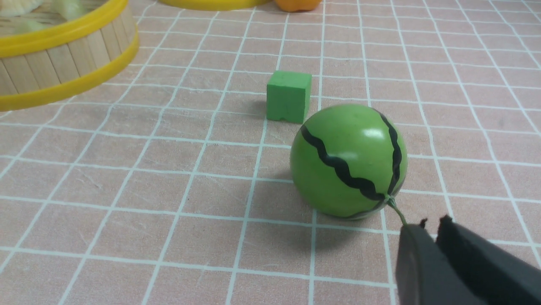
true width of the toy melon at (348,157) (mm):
74
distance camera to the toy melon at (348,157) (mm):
223
